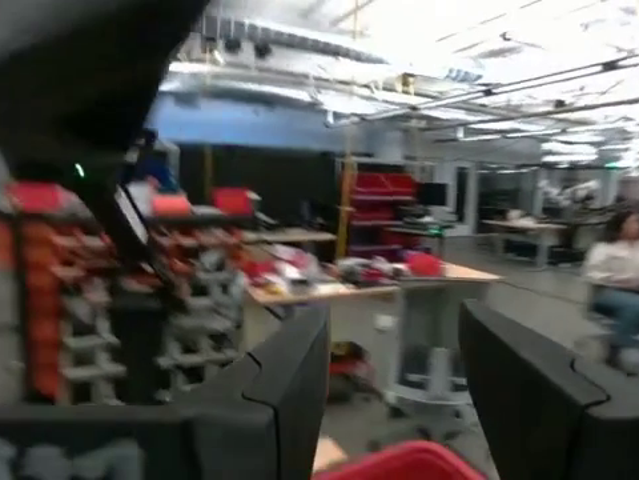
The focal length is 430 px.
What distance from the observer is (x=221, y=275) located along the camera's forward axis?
2226 mm

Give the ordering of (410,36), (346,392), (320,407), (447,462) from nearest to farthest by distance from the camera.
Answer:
(320,407)
(447,462)
(346,392)
(410,36)

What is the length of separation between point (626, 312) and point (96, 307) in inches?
134.28

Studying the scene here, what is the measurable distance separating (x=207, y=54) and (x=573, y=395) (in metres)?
5.092

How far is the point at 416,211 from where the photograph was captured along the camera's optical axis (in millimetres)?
5224

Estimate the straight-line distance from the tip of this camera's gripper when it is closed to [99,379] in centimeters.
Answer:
230.1

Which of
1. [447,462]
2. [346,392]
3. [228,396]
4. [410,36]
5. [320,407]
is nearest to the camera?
[228,396]

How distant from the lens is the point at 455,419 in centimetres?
245.1

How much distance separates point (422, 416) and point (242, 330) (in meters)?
1.177

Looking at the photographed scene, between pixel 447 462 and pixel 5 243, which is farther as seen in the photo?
pixel 5 243

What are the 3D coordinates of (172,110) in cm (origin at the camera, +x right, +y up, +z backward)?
(-158.4, 140.9, -477.8)

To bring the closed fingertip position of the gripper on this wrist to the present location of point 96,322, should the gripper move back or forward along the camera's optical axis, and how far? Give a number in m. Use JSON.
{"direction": "forward", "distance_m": 1.932}

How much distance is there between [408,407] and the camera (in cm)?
255.5

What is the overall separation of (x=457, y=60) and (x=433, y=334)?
3.928 meters

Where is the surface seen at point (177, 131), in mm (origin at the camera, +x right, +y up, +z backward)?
(-1529, 1180, -4785)

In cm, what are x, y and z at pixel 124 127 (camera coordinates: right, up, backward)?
(-15.0, 8.7, -34.3)

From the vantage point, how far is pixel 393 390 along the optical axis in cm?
211.8

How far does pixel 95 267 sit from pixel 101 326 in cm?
27.3

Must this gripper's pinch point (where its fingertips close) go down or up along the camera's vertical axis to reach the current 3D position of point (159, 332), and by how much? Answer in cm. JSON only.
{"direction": "down", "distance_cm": 11.9}

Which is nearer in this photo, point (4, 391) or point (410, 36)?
point (4, 391)

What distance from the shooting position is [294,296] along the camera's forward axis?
2393 millimetres

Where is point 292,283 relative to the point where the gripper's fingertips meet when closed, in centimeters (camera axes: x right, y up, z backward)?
(-17.3, -23.6, -244.2)

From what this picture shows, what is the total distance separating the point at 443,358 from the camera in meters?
2.059

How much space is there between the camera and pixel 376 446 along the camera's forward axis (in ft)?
7.322

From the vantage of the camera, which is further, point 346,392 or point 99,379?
point 346,392

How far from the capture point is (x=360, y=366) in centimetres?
259.8

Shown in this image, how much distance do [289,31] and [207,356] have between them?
313.4 centimetres
